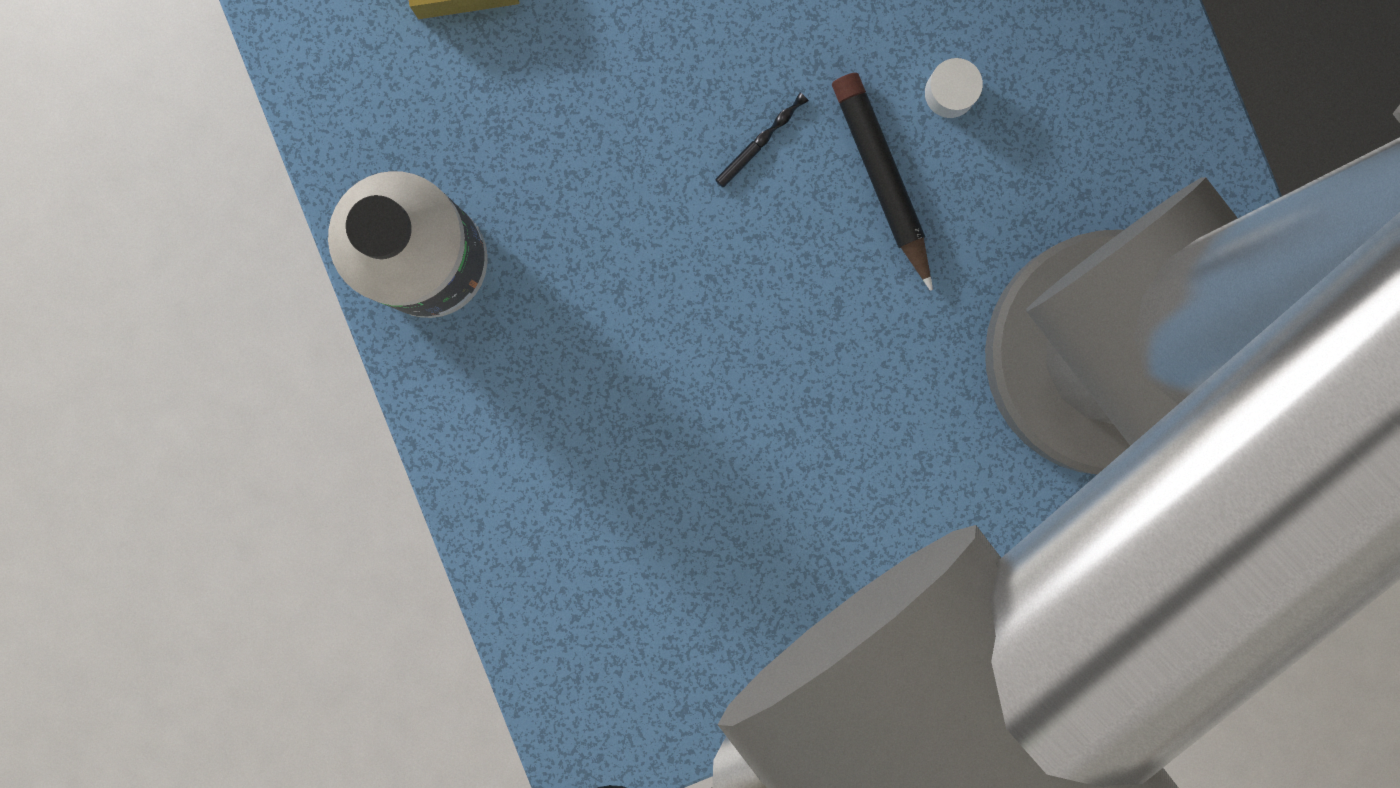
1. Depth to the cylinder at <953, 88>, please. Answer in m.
About 1.007 meters
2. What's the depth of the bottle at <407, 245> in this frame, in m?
About 0.885 meters
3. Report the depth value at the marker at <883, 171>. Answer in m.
About 1.016 meters
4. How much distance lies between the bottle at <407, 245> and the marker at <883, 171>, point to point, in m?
About 0.286 meters
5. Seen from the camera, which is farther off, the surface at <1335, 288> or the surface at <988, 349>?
The surface at <988, 349>
